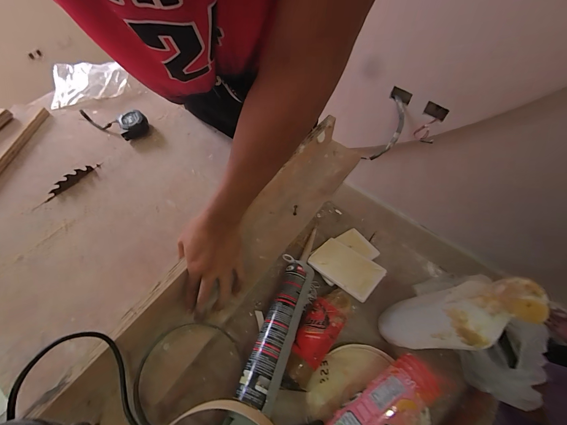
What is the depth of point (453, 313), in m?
0.301
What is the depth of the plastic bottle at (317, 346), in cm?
42.1
